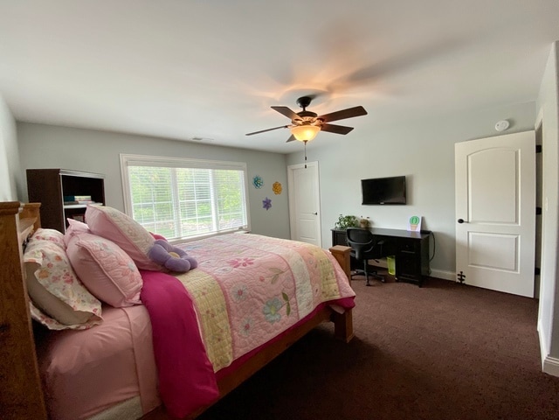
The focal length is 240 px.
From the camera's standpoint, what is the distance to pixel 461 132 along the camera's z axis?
3.32 metres

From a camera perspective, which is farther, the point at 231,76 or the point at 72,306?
the point at 231,76

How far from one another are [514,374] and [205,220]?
4101mm

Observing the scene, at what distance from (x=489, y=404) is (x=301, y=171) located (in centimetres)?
451

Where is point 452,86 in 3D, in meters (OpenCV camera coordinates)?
(1.65, -1.17, 2.29)

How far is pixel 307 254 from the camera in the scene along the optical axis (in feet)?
6.92

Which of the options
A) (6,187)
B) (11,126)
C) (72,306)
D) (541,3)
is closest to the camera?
(72,306)

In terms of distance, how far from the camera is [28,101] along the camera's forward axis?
7.11ft

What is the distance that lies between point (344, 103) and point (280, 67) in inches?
41.9

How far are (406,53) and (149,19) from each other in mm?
1639

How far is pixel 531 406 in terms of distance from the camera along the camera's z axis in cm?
150

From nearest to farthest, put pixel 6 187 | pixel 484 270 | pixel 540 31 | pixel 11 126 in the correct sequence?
pixel 540 31 → pixel 6 187 → pixel 11 126 → pixel 484 270

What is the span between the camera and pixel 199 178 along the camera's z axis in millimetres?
4234

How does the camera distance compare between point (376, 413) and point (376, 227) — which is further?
point (376, 227)

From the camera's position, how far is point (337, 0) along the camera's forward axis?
1204 mm

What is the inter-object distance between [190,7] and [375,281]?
3774 millimetres

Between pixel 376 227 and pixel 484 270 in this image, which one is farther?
pixel 376 227

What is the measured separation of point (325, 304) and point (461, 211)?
250 centimetres

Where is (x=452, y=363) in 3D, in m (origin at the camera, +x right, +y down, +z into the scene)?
(1.37, 1.21, 1.91)

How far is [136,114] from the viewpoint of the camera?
263 centimetres

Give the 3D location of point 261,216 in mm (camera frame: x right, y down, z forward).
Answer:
(-380, 139, 5117)

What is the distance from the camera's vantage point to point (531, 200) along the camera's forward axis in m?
2.79

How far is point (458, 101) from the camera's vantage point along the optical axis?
2.75m
